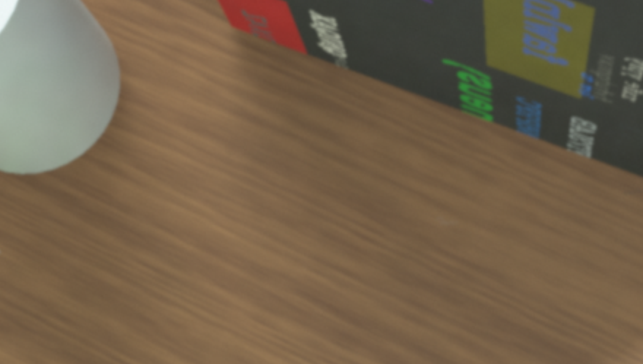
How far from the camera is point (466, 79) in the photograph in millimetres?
384

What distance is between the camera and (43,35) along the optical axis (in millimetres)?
364

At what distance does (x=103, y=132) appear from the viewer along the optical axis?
1.398ft

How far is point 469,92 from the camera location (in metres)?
0.40

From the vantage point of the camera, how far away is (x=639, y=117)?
35.7cm

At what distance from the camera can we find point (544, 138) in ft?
1.34

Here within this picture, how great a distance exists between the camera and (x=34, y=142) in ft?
1.32
